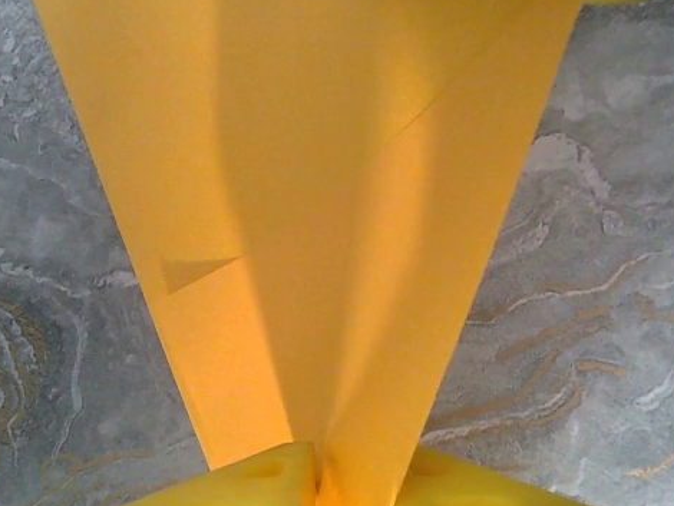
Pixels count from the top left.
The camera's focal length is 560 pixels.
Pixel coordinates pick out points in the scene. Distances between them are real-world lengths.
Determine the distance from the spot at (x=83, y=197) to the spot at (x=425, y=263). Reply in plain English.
Close to 7.6 centimeters.
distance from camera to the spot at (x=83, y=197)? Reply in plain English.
The camera is 12.4 centimeters from the spot at (x=83, y=197).
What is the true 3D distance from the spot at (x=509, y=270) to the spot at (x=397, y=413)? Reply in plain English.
Estimated: 3.5 centimeters.
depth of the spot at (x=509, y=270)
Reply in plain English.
The camera is 10.8 centimeters from the spot at (x=509, y=270).
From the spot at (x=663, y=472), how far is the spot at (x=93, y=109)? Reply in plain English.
Estimated: 13.6 centimeters.
